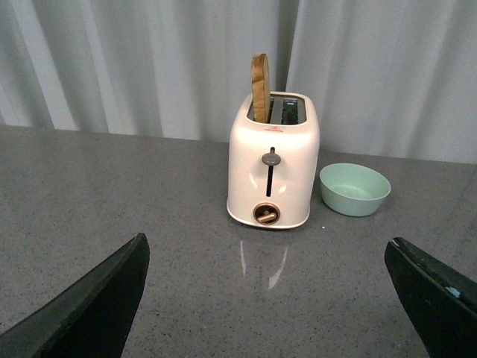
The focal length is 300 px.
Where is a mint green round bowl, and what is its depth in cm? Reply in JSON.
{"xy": [355, 189], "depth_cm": 56.1}
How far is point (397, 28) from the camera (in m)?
0.554
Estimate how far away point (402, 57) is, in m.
0.582
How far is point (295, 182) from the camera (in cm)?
40.2
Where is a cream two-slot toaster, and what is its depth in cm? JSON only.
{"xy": [273, 154], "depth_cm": 37.0}
